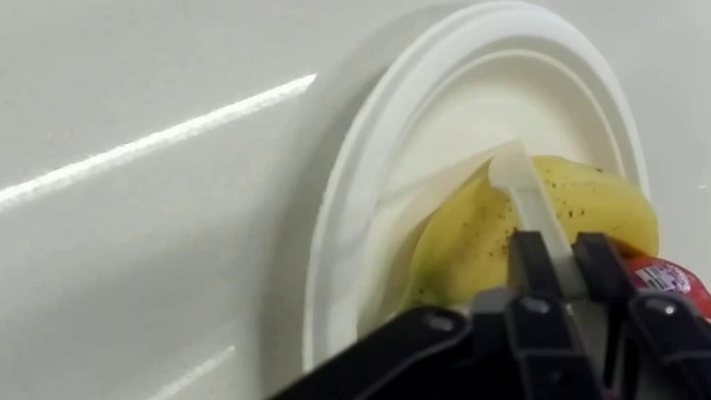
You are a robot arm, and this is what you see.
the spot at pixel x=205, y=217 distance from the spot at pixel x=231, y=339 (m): 0.038
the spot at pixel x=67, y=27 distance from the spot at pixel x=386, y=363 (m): 0.120
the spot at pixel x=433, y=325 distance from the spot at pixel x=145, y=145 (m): 0.105
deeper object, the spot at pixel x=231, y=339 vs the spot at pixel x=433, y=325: spot at pixel x=231, y=339
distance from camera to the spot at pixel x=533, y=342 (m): 0.108
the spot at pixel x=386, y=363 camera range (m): 0.106
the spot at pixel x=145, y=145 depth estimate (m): 0.187
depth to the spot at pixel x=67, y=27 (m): 0.173
